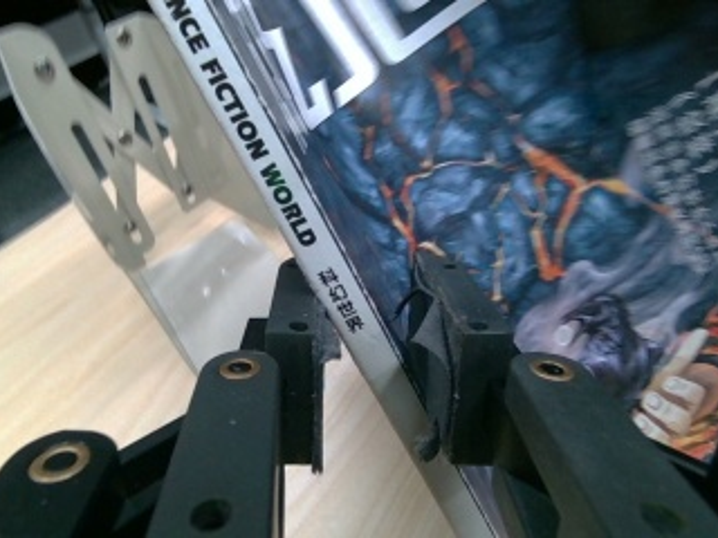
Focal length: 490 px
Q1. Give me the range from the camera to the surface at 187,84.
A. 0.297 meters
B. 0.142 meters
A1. A

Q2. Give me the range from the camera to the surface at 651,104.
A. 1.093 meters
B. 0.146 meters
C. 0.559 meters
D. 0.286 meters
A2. B

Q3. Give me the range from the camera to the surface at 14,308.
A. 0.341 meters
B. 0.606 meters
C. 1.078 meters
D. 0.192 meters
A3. A

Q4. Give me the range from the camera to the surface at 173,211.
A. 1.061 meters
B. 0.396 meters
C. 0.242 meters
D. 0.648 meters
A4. B

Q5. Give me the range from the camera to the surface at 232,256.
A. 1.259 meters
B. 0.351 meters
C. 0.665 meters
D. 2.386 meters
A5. B

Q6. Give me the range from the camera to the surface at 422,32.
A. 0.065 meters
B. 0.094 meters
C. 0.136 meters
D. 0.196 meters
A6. C

